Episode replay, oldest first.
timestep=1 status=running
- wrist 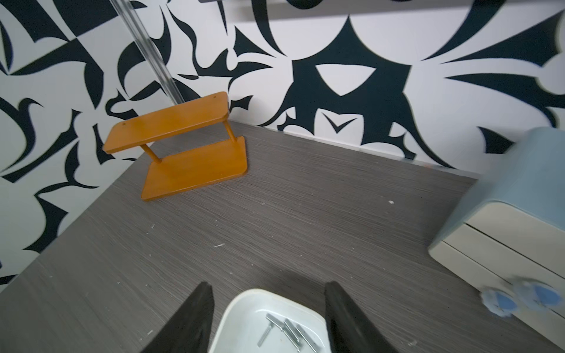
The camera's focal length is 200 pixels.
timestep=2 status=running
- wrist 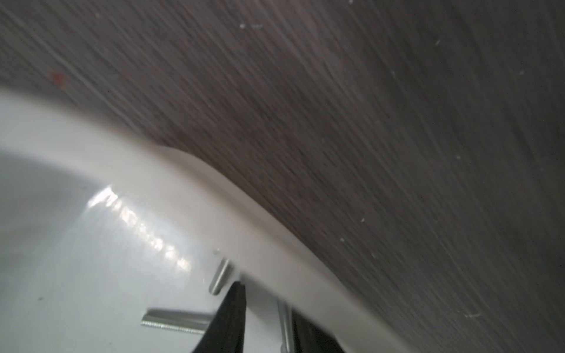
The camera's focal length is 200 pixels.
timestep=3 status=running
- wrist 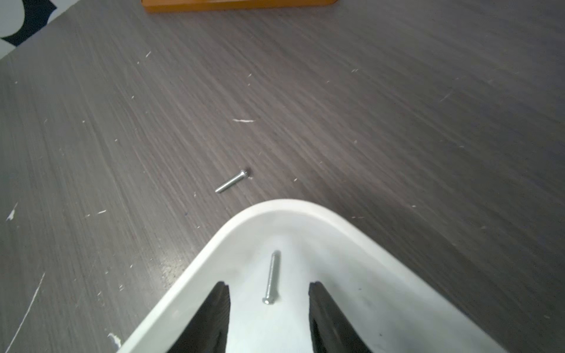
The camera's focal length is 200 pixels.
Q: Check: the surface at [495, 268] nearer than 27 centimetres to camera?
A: yes
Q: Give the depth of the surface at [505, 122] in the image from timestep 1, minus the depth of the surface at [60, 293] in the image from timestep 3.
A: 14.9 centimetres
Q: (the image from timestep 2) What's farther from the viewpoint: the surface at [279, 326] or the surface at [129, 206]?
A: the surface at [279, 326]
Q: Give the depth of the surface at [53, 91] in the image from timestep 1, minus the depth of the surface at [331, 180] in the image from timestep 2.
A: 37.6 centimetres
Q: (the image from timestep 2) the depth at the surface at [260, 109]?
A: about 8.2 centimetres
